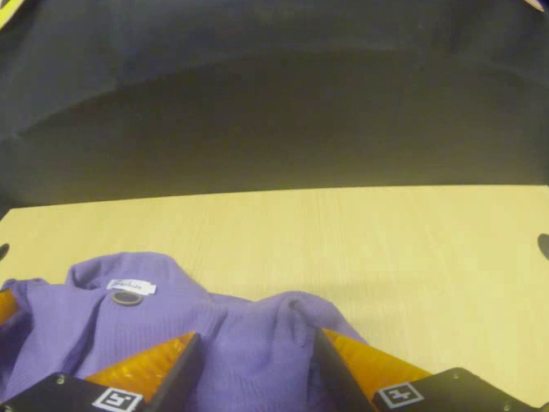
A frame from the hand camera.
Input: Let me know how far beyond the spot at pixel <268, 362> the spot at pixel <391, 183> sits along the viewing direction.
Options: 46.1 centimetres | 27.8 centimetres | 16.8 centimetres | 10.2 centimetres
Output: 16.8 centimetres
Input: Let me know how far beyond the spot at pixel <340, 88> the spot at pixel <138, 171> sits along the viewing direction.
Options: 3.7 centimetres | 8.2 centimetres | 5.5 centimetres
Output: 8.2 centimetres
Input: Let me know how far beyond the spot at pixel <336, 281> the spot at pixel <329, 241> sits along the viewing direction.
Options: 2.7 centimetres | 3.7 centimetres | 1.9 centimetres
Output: 3.7 centimetres
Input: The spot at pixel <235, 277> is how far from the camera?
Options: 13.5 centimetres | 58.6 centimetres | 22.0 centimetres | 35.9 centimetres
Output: 22.0 centimetres
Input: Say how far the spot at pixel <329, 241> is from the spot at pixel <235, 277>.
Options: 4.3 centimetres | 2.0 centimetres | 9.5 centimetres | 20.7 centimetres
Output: 9.5 centimetres
